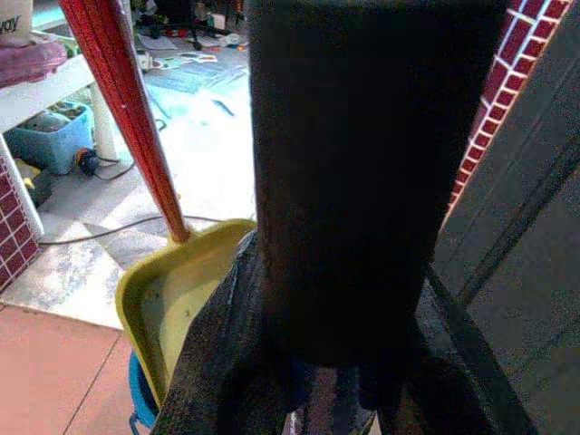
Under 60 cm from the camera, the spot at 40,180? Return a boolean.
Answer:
false
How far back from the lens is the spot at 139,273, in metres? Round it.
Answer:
~0.48 m
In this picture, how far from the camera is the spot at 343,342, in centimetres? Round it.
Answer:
~6 cm
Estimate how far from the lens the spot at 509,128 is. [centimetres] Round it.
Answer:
~49 cm
